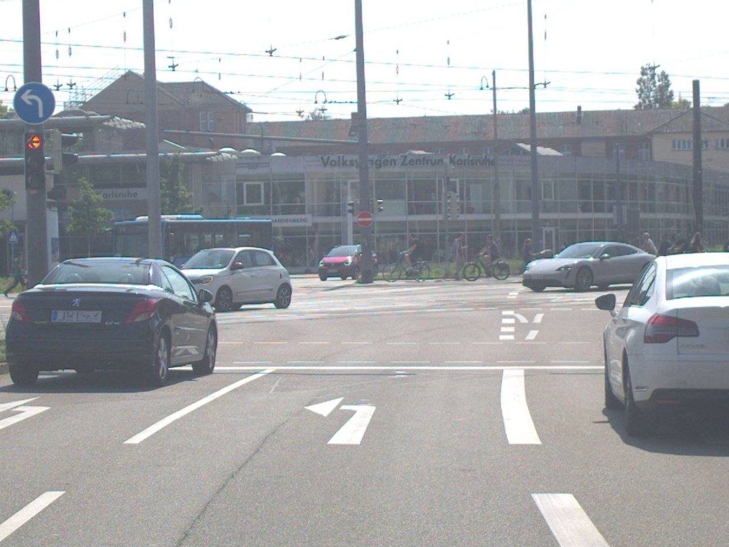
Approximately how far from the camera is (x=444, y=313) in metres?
42.1

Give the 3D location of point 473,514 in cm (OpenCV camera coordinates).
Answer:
(62, 137, 1159)

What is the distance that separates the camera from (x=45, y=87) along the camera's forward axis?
1126 inches

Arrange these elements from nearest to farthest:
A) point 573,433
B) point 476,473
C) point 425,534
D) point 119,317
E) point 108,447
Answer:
point 425,534 → point 476,473 → point 108,447 → point 573,433 → point 119,317

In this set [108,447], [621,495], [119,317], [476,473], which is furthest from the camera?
[119,317]

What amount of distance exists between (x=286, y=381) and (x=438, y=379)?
176 centimetres

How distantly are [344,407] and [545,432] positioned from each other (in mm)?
3006

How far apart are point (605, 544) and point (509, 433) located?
19.5 feet

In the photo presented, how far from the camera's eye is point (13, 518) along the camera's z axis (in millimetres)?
11193

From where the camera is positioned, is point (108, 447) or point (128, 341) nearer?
point (108, 447)

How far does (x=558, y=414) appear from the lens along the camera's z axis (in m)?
18.4

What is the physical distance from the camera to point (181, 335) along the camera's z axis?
21657mm

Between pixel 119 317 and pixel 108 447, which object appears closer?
pixel 108 447

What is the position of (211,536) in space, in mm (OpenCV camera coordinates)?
(-809, 1380, 10692)

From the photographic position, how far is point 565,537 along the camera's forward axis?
34.8 ft

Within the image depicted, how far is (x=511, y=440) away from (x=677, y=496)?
3.59 metres

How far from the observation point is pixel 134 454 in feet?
48.1

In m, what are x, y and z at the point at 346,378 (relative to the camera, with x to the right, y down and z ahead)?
(-0.21, 1.19, 23.21)

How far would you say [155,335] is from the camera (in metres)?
21.3

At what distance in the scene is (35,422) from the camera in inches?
679

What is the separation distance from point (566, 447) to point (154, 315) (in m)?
7.21

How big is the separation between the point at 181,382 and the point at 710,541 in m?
11.8
